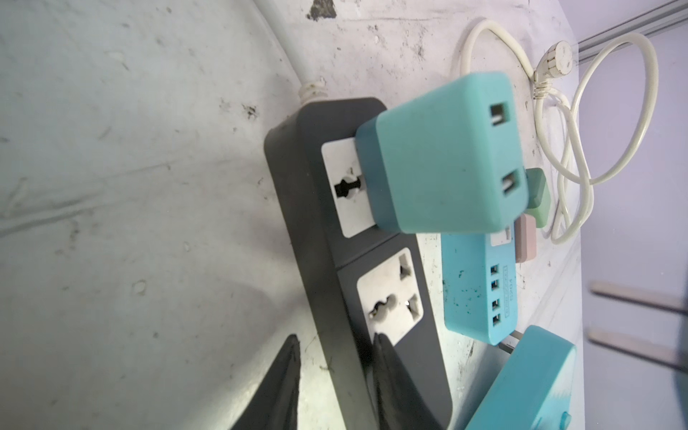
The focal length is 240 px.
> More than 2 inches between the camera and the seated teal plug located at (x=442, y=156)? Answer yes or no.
yes
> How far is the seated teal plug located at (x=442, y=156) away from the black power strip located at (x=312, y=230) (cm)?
5.1 centimetres
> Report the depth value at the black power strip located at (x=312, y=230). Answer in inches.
3.6 inches
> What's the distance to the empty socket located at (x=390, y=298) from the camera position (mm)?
108 millimetres
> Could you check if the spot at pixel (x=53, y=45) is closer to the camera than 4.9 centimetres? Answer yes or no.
no
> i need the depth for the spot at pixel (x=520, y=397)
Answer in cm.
18.0 centimetres
